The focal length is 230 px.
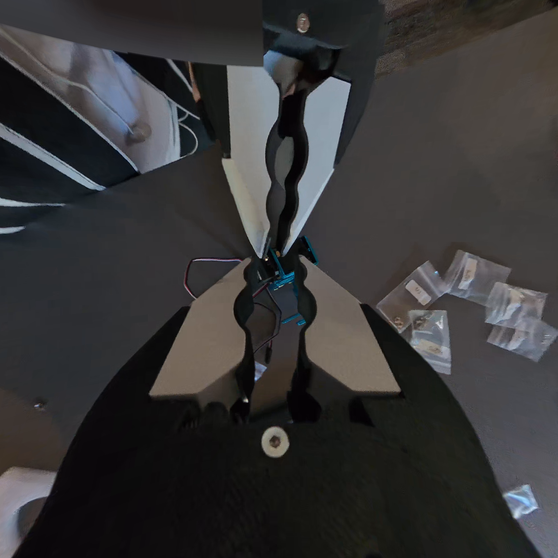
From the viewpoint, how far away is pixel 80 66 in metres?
0.161

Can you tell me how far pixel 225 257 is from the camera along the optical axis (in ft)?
0.701

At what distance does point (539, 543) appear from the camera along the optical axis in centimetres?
27.6

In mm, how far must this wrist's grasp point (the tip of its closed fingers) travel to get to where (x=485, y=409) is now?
286

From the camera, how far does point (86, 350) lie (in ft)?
0.713

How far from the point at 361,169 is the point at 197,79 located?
0.510 feet

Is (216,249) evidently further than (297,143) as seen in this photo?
Yes

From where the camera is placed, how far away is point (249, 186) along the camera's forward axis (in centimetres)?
12.5

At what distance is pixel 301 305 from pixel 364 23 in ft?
0.435

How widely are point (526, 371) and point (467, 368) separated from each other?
6.5 cm

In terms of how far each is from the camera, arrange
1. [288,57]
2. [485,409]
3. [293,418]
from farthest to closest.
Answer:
1. [485,409]
2. [293,418]
3. [288,57]

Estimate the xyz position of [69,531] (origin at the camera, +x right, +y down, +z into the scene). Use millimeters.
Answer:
(-35, 42, 39)

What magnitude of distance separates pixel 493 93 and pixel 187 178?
0.279 metres

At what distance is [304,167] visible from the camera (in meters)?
0.131

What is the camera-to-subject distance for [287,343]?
228 mm

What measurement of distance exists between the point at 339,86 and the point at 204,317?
13.0cm

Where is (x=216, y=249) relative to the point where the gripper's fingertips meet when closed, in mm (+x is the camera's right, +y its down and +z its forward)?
(-55, -13, 59)

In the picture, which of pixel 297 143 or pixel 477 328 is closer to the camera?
pixel 297 143

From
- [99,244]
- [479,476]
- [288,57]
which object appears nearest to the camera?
[479,476]

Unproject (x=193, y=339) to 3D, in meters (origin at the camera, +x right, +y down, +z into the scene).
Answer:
(-0.029, 0.021, 0.080)

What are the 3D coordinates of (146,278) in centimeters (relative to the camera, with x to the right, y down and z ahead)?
(-12.0, 0.0, 21.2)

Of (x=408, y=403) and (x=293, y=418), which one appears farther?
(x=293, y=418)

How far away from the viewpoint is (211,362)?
0.072 metres

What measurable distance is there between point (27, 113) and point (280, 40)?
14.6 cm

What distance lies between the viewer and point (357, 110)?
0.127m

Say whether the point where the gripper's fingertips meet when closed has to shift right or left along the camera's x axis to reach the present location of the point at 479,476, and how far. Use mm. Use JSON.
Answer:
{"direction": "right", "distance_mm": 43}

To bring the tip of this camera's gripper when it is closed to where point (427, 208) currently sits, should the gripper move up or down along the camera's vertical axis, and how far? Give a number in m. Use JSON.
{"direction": "up", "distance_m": 0.053}
